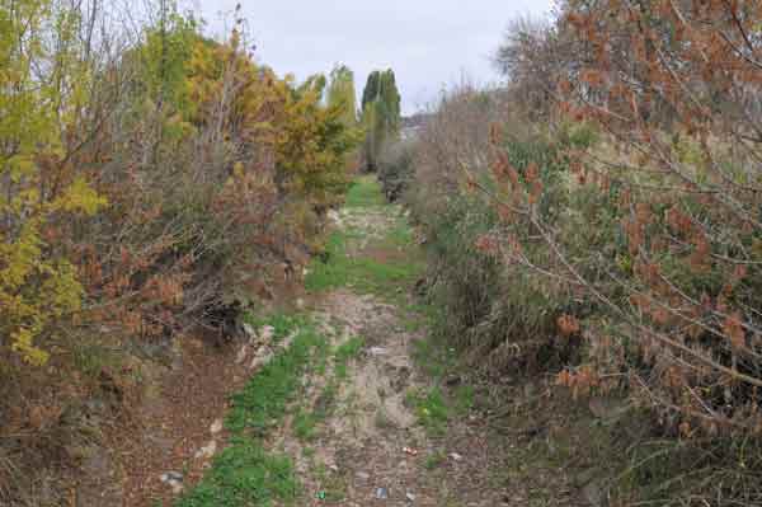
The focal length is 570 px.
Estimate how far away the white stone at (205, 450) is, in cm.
454.3
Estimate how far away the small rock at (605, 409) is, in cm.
393.6
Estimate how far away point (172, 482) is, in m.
4.086
